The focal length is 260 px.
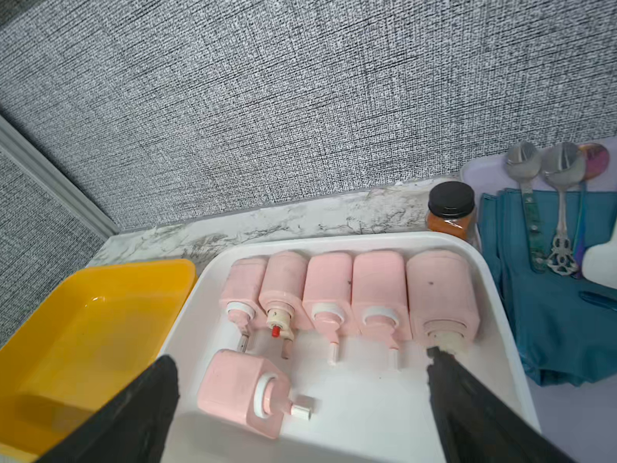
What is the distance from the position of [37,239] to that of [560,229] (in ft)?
3.512

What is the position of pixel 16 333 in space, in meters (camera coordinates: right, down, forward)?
(-0.521, 0.170, 0.450)

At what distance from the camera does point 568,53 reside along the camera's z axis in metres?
0.355

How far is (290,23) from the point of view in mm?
385

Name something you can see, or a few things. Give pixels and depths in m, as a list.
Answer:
- orange spice jar [451,211]: 0.273 m
- blue cloth [582,320]: 0.243 m

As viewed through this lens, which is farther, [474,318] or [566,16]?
[566,16]

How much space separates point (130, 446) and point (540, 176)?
50.7cm

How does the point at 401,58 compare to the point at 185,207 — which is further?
the point at 185,207

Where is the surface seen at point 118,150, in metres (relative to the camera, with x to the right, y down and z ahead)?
(-0.463, -0.184, 0.613)

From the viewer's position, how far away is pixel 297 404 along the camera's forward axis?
28.0 cm

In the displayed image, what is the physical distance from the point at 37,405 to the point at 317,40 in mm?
708

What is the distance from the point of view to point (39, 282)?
656mm

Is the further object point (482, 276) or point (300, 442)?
point (300, 442)

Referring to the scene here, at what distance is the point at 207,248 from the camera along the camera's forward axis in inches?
22.01

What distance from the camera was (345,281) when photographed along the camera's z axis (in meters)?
0.285

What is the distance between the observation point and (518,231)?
1.115ft

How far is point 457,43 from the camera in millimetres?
369

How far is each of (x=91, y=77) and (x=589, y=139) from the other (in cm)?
89.0
